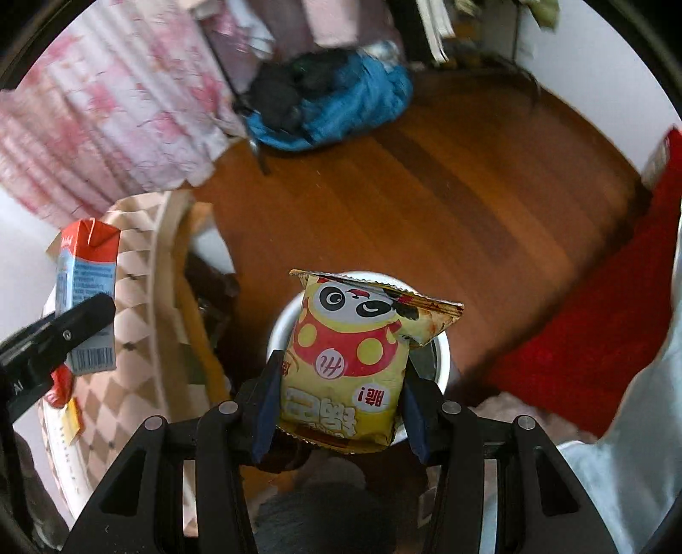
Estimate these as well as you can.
the yellow snack packet located at (350, 367) depth value: 3.8 inches
the spot at (434, 125) vs the spot at (396, 254) nearer: The spot at (396, 254)
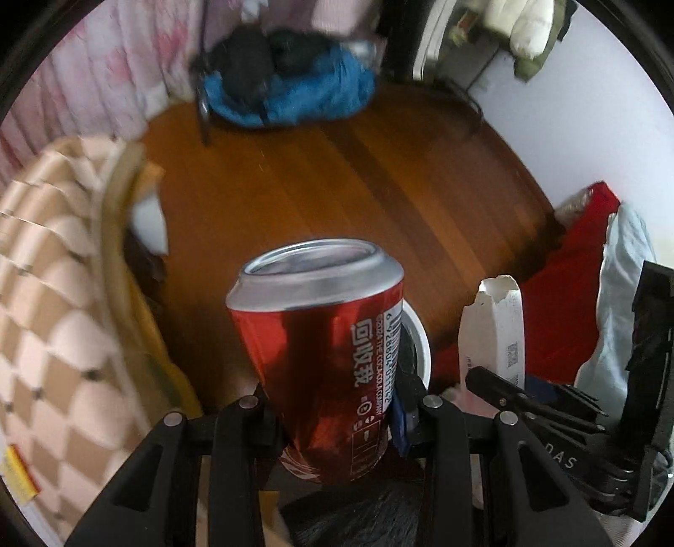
the blue bag located at (303, 93) depth value: 25.2 inches
the red cloth located at (560, 303) vs the wooden floor located at (337, 181) nearer: The red cloth
